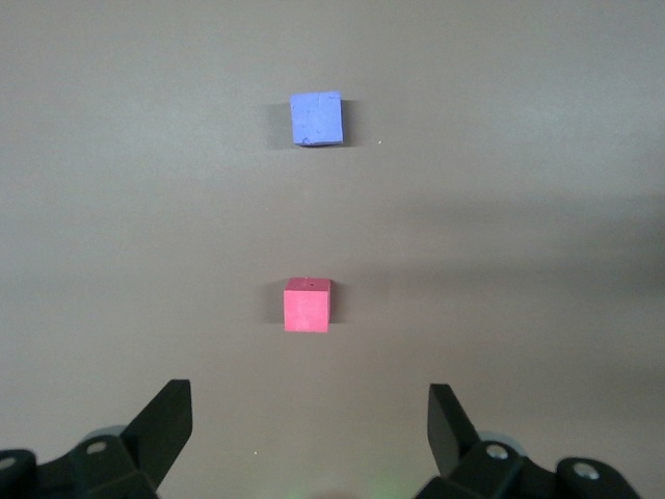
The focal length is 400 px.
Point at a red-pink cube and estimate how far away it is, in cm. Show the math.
Location: (306, 293)
Edges: (307, 278), (307, 332)
Size in pixels = 332 - 278 = 54 px
True size ≈ 7.7 cm
Depth = focal length × true size / size in pixels = 400 × 7.7 / 54 = 57.0 cm
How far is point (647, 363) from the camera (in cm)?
61.1
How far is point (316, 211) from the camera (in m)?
0.57
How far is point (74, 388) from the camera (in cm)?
65.1
